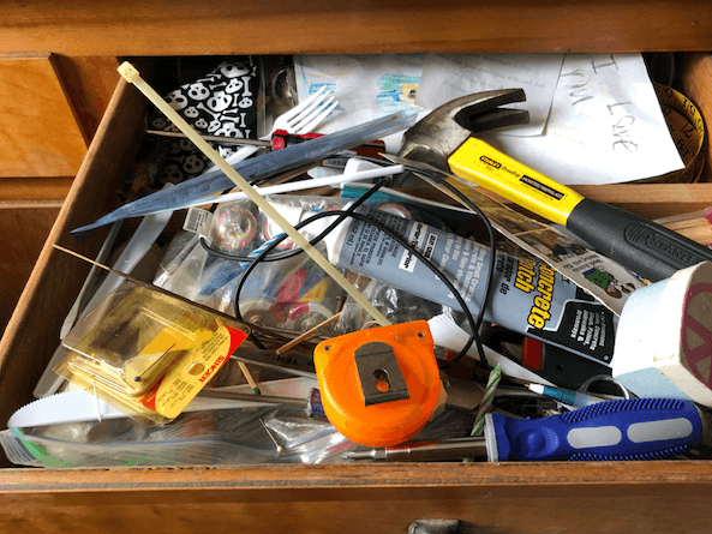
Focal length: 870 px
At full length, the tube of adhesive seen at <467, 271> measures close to 17.6 cm.
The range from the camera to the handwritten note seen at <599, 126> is 57.7 cm.
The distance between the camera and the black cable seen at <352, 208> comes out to 49.1 cm.
